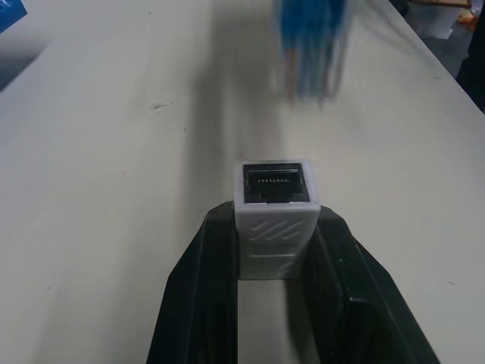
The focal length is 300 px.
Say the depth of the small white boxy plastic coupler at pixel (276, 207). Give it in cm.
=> 7.2cm.
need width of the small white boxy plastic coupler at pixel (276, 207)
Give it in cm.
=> 2.0cm.
